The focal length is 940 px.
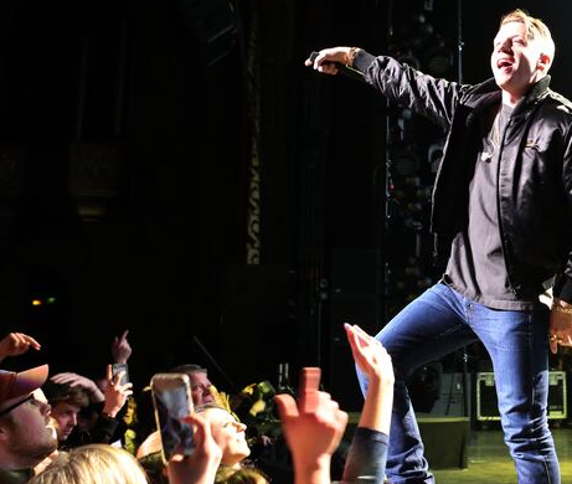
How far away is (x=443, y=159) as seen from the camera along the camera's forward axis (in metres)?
3.38

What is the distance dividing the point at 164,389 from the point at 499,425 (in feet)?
36.4

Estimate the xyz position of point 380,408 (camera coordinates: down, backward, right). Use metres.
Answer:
(0.37, -2.11, 0.21)

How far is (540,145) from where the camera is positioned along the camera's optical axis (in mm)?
3128

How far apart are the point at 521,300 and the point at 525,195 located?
0.35m

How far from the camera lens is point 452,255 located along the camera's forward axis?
342cm

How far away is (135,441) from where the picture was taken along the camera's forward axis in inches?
218

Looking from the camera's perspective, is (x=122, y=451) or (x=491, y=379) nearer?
(x=122, y=451)

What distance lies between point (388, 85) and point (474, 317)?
0.90m

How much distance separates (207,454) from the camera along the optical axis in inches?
65.2

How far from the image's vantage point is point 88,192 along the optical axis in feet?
55.1

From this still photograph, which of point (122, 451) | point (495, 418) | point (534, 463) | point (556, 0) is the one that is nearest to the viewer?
point (122, 451)

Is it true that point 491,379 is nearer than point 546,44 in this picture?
No

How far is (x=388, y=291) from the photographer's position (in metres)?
8.38

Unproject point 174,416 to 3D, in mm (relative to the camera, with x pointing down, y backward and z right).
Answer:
(323, -1750, -207)

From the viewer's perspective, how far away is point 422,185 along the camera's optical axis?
8331mm

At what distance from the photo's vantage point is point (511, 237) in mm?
3181

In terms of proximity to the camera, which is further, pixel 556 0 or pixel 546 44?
pixel 556 0

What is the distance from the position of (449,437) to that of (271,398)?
1.81 m

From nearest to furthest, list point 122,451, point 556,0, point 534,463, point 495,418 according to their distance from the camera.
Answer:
point 122,451 → point 534,463 → point 495,418 → point 556,0

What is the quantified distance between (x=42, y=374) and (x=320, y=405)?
1395 mm

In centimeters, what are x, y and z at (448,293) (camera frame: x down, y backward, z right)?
(18, -337, 58)

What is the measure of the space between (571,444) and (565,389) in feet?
9.18
